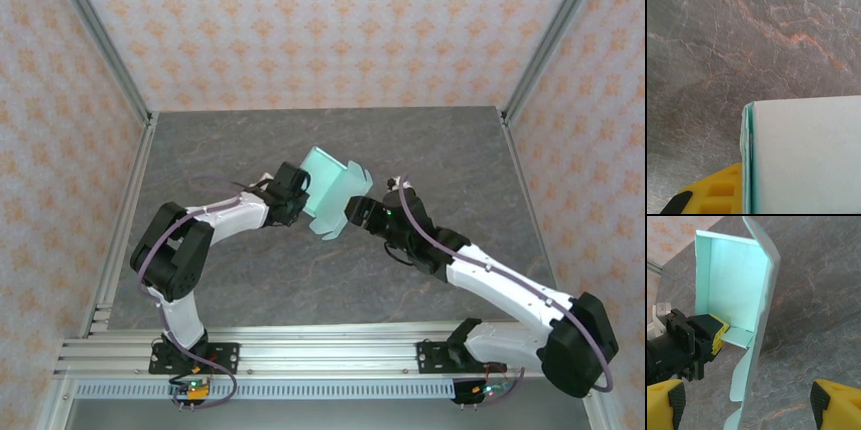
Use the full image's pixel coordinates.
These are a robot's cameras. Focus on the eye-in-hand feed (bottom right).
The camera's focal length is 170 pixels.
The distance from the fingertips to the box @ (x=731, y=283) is 21 centimeters.
